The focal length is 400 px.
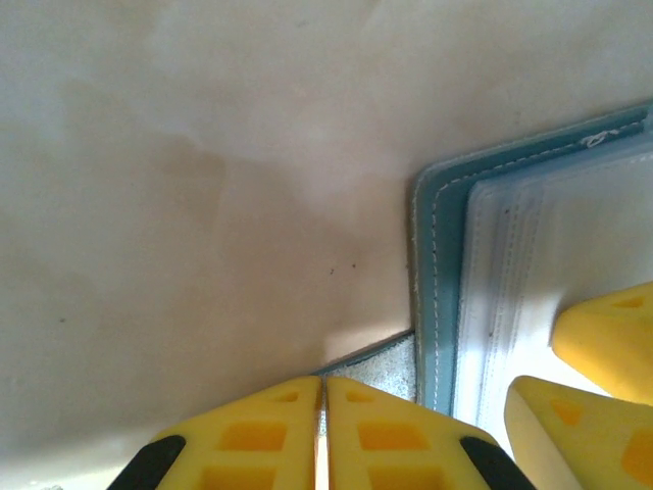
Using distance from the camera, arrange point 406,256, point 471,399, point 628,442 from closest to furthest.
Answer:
point 628,442
point 406,256
point 471,399

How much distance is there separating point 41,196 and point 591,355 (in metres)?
0.117

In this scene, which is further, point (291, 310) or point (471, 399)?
point (471, 399)

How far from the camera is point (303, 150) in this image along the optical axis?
0.218 ft

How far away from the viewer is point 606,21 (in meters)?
0.076

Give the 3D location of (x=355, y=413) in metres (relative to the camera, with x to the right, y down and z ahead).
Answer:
(0.006, 0.030, 0.071)

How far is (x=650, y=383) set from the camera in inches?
3.40

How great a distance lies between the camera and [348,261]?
8.1cm

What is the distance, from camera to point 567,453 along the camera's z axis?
61 millimetres

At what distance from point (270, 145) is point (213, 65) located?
0.046 feet

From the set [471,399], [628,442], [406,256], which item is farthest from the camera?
[471,399]

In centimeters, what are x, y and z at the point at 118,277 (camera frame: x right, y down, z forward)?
(-3.3, 0.5, 6.5)

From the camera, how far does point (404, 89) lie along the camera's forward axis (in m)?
0.068

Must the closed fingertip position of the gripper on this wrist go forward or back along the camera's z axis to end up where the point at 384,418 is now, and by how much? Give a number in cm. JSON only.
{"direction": "back", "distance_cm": 2.3}

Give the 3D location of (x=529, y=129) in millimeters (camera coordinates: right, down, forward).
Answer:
(43, -24, 81)

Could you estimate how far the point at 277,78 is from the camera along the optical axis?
0.196 ft

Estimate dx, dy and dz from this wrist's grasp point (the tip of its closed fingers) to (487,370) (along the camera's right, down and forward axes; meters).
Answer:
(0.042, -0.003, 0.008)

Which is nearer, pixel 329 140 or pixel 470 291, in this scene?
pixel 329 140

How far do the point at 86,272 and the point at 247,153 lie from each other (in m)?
0.032

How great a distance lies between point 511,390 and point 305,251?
0.050 meters

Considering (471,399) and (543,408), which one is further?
(471,399)

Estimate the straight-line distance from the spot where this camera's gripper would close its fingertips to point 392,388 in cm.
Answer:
1.9

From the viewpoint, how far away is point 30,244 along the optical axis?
0.058 metres

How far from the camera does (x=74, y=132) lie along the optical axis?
0.176ft

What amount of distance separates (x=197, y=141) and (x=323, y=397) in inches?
2.41

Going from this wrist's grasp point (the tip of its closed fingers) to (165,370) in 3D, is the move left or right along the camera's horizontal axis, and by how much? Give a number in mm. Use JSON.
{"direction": "left", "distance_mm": 30}
